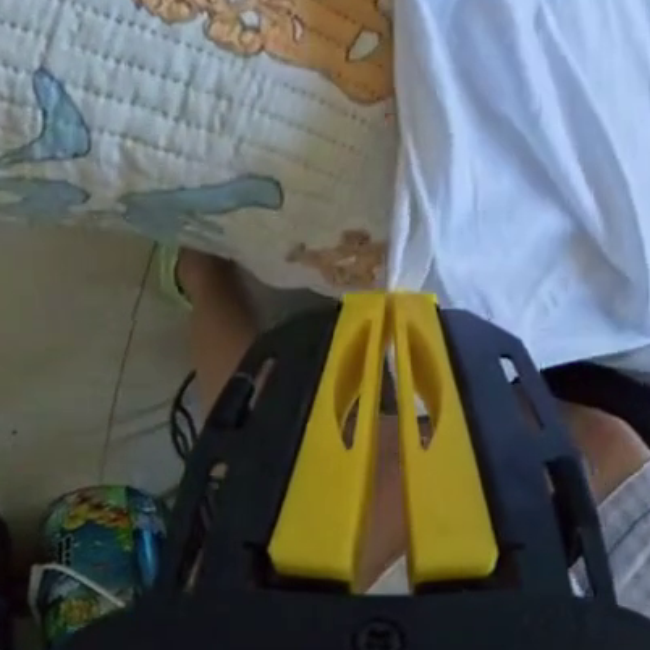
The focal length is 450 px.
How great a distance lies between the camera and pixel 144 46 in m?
0.135

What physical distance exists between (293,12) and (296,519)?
0.168 metres

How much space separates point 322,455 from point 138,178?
142 millimetres

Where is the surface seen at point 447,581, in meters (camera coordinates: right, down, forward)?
(0.017, 0.039, 0.061)

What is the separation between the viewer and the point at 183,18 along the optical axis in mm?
134

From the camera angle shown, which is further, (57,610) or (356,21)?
(57,610)

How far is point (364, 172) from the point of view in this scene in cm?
19.1

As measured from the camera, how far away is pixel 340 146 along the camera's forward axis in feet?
0.594

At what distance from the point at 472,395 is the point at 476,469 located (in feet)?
0.057

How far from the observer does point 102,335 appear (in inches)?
25.51

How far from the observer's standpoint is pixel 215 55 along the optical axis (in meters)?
0.145

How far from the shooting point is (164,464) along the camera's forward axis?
2.607 feet

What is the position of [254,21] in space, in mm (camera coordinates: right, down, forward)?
(-29, -110, 144)

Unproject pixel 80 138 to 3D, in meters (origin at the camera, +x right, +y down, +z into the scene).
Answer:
(-0.094, -0.067, 0.149)

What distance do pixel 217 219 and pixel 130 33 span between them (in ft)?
0.291

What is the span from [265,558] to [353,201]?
16.3 cm

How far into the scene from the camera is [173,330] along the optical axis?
2.309ft

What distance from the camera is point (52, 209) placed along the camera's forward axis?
187 millimetres

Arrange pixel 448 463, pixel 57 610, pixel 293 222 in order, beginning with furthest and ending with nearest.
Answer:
1. pixel 57 610
2. pixel 293 222
3. pixel 448 463

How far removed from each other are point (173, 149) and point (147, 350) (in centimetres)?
58.5

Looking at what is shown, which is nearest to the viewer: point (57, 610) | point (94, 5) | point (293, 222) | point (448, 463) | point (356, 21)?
point (448, 463)

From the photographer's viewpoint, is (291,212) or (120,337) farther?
(120,337)

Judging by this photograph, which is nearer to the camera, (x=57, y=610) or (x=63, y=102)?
(x=63, y=102)
